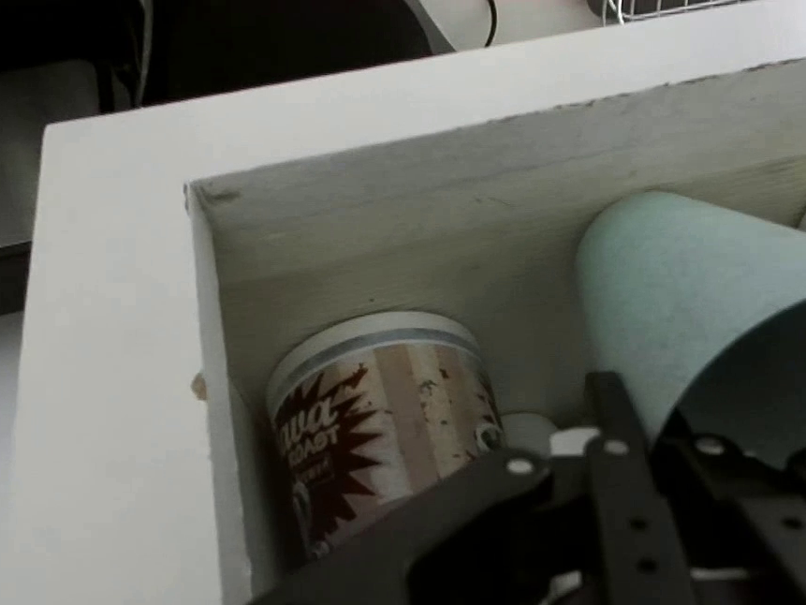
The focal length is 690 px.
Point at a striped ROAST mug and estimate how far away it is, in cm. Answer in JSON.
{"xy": [401, 401], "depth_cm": 23.8}
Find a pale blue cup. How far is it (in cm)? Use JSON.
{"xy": [720, 279], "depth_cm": 16.6}
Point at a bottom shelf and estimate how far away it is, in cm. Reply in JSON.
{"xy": [496, 269], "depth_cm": 26.2}
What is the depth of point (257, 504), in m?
0.25
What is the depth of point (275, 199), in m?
0.20
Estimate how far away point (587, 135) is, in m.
0.23
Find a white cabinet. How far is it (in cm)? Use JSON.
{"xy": [101, 279], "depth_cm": 16.9}
